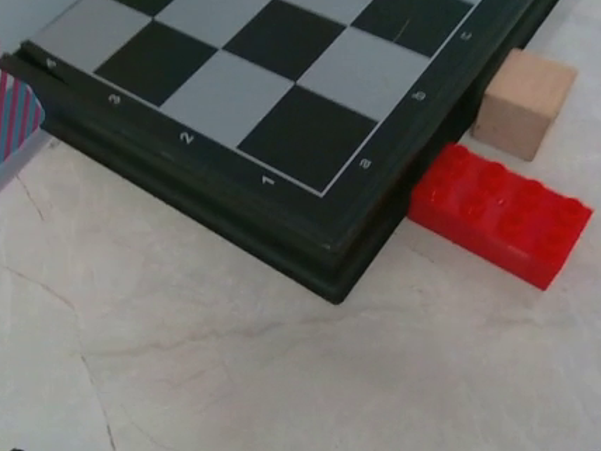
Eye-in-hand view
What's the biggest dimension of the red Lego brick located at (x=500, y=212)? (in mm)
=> about 62 millimeters
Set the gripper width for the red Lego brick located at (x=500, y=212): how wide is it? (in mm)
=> about 35 millimeters
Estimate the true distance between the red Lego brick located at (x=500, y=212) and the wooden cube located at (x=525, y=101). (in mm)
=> about 49 millimeters
